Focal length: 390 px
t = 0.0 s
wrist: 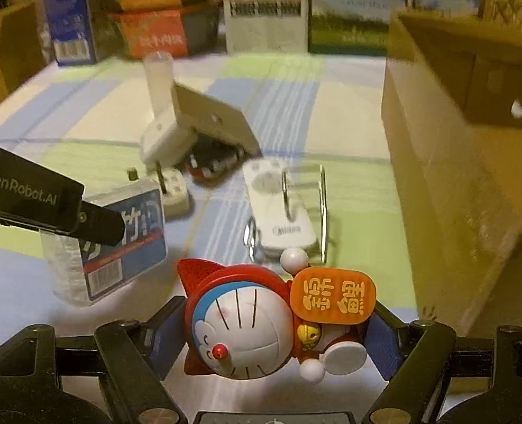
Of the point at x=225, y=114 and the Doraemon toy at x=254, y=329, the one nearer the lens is the Doraemon toy at x=254, y=329.
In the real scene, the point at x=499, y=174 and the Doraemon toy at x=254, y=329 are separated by 346 mm, point to point.
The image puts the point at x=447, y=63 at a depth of 380 mm.
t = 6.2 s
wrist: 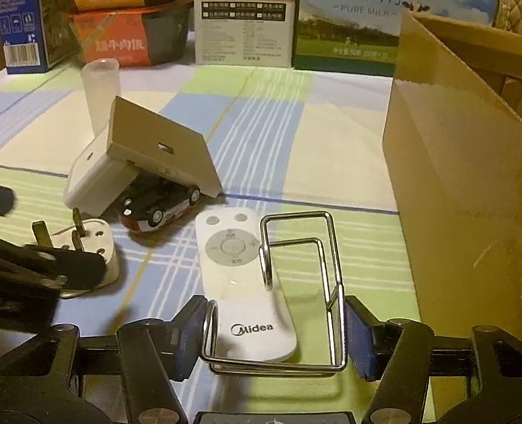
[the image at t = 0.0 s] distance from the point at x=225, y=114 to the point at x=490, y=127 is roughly 315 mm
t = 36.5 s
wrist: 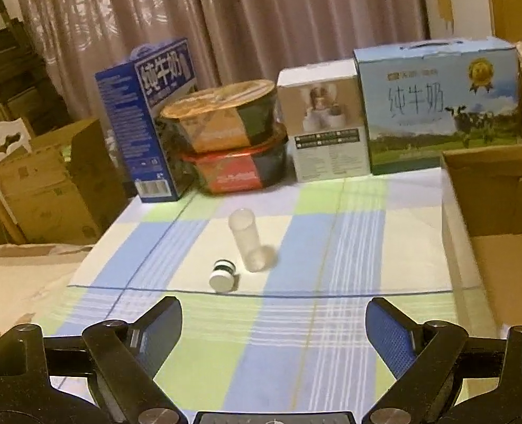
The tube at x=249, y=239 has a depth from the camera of 514 mm.
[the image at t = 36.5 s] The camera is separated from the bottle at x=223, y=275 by 503 mm.
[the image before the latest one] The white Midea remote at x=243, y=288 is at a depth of 205 mm.
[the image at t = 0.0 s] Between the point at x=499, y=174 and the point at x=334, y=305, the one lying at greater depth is the point at x=499, y=174.
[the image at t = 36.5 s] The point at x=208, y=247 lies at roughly 611 mm from the camera.
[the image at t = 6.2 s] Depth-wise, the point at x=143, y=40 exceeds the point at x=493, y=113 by 352 mm.
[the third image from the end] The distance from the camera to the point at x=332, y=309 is 115 mm.
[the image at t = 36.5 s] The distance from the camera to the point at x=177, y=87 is 756 mm.
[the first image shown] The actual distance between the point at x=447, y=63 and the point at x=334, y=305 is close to 374 mm.
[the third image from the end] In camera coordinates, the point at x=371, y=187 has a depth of 345 mm.
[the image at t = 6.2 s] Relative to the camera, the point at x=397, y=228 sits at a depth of 268 mm.
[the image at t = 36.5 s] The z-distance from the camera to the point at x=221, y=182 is 715 mm.
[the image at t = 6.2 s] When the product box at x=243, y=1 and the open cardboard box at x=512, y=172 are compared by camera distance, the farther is the product box.
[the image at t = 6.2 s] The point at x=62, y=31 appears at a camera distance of 519 mm.
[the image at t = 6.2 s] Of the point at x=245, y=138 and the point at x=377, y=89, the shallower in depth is the point at x=245, y=138.
